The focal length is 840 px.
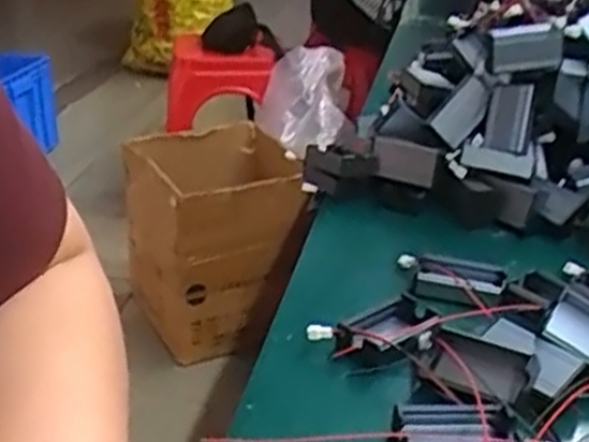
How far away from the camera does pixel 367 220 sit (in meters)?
0.598

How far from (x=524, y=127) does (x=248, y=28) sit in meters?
1.560

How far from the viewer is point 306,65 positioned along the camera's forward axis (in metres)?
1.844

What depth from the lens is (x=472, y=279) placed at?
1.636ft

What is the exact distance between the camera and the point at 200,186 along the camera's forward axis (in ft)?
4.826

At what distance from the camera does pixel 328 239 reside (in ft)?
1.877

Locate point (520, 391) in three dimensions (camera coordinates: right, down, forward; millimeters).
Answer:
(107, 80, 402)

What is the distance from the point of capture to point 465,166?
1.961 ft

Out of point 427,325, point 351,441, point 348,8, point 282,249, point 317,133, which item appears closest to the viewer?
point 351,441

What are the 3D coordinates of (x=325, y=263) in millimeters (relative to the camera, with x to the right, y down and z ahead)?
(20, 27, 541)

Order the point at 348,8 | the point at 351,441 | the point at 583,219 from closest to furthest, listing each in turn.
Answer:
1. the point at 351,441
2. the point at 583,219
3. the point at 348,8

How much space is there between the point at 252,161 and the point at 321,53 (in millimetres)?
314

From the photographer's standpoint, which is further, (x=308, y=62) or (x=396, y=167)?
(x=308, y=62)

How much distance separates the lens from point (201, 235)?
1573 millimetres

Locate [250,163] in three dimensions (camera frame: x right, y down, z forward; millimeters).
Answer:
(-90, -117, 1715)

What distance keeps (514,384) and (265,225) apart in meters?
1.147

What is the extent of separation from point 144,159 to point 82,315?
1.294 meters

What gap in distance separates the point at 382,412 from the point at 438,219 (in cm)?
21.0

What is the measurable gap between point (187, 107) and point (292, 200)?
0.591 metres

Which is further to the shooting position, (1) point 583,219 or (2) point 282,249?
(2) point 282,249

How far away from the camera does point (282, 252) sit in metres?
1.507

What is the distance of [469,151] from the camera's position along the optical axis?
0.604 meters

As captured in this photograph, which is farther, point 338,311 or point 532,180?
point 532,180
